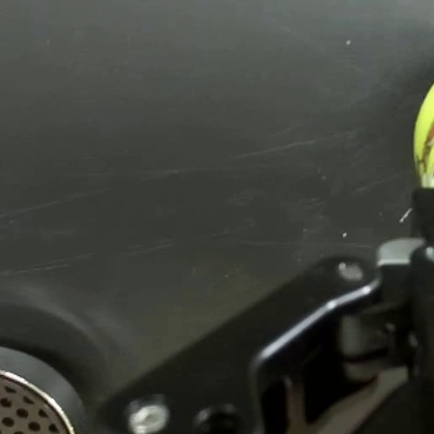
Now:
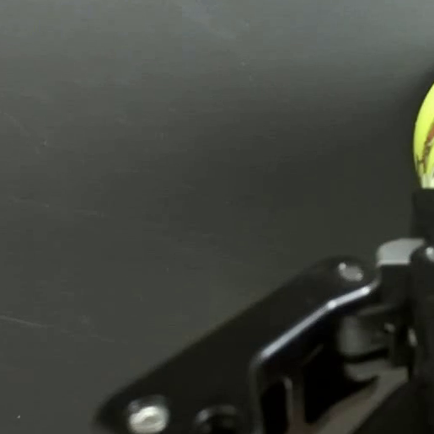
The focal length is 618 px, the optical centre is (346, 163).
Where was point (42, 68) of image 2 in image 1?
out of view
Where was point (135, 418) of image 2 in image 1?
on the gripper
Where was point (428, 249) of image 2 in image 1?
on the gripper
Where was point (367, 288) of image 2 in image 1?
on the gripper
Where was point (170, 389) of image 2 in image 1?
on the gripper
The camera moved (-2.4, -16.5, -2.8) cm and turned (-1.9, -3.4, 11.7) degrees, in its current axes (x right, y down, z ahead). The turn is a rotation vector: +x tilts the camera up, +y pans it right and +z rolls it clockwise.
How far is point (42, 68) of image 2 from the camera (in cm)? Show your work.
Same point in image 1: out of view, so can't triangulate
Depth ≈ 23.0 cm
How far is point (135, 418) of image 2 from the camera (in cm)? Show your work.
Same point in image 1: it moves with the camera, so can't triangulate
Depth ≈ 8.4 cm
